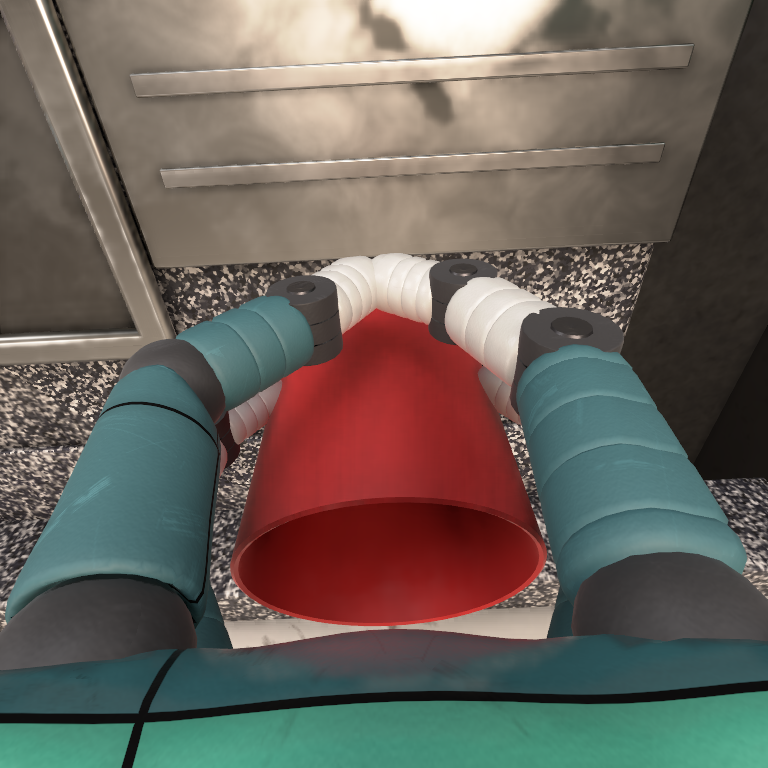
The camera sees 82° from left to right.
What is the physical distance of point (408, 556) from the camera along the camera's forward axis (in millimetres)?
167

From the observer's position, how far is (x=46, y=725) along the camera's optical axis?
30 millimetres

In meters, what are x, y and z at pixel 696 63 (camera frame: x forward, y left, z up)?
(0.354, -0.250, 0.256)

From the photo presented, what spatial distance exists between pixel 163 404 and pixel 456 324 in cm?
6.1

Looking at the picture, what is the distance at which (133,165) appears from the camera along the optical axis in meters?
0.387

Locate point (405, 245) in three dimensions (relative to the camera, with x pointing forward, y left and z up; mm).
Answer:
(435, -21, 136)

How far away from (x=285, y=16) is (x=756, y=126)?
1.445m

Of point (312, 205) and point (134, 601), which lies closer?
point (134, 601)

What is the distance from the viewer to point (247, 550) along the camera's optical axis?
0.127m

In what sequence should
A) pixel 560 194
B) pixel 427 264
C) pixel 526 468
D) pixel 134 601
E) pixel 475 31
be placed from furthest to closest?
pixel 526 468
pixel 560 194
pixel 475 31
pixel 427 264
pixel 134 601

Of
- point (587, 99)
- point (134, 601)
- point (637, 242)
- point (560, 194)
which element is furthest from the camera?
point (637, 242)

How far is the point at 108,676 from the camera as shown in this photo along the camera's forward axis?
3.5cm

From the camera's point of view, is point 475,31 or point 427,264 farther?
point 475,31

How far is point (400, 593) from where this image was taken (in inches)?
6.27

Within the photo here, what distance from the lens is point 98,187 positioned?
38.7cm

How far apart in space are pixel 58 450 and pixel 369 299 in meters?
0.654

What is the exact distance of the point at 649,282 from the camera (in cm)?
145.7

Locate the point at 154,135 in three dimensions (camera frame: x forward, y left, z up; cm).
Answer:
(37.4, 19.4, 21.0)

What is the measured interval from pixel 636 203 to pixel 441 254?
0.186 metres

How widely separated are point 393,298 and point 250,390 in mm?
44

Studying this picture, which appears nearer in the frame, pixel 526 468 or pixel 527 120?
pixel 527 120

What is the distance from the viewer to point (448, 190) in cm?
40.6

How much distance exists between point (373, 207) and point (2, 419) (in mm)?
554
